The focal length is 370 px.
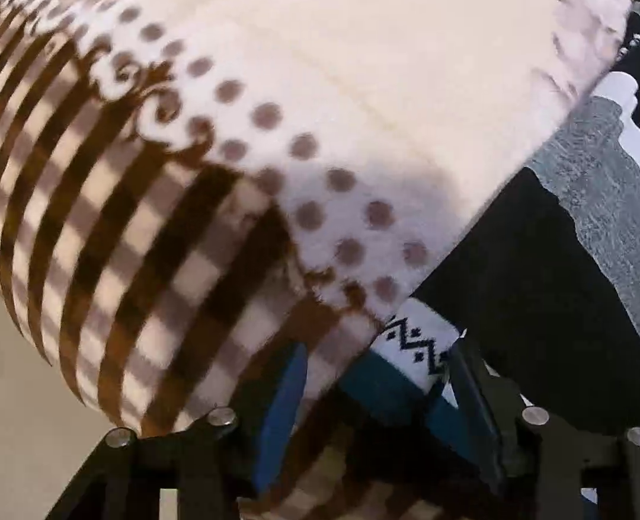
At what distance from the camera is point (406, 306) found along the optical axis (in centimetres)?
13.2

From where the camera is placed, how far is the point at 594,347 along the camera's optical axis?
12.4cm

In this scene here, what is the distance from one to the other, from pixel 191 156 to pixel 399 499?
167 millimetres

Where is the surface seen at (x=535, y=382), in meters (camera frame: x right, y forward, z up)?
(0.089, 0.128, -0.053)

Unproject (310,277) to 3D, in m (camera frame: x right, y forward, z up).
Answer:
(-0.003, 0.129, -0.006)

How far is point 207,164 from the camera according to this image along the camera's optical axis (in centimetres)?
12.7

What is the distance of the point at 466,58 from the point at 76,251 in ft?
0.630

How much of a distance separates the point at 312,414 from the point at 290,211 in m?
0.076

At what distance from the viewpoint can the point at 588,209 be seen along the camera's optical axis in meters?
0.133

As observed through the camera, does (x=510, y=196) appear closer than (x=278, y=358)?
No

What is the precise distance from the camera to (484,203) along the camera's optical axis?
0.459 feet

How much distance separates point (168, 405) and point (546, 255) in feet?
0.557

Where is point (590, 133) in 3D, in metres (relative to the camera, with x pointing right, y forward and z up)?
(0.136, 0.139, 0.066)

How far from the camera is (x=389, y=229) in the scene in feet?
0.438

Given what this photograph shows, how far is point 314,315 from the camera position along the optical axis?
0.425 feet

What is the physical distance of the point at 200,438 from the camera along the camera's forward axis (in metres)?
0.074

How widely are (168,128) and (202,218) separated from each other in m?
0.039

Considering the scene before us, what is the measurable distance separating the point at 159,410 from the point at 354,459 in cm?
8.3

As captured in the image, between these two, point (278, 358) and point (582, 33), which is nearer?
point (278, 358)

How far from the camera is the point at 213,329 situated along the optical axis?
12.7 centimetres
